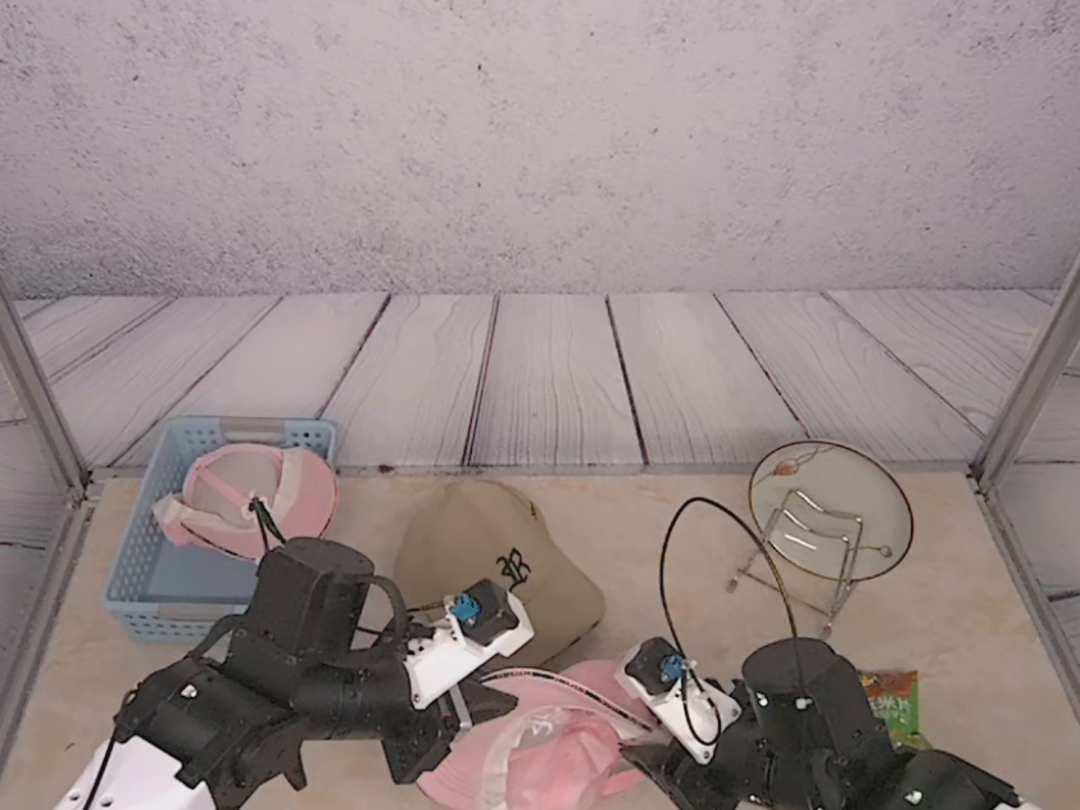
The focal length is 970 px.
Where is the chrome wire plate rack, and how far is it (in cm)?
(811, 556), 109.2 cm
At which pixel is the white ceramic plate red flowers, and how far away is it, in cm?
(830, 512), 101.3 cm
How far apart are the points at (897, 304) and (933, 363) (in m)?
0.108
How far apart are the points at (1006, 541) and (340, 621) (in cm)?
98.5
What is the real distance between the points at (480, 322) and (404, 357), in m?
0.099
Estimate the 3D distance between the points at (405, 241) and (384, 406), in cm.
22.3
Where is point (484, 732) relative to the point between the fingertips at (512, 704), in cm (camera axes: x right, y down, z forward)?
-2.1, 1.9, -1.1
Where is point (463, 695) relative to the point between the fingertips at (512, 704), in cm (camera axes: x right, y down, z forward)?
-3.5, -1.8, -7.0
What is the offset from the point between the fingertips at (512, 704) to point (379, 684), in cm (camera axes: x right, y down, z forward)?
-8.9, -2.7, -8.9
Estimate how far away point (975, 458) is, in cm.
126.2
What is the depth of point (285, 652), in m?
0.559
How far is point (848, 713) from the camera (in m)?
0.593
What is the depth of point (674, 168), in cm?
97.1
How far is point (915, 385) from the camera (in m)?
1.177
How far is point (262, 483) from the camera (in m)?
1.125
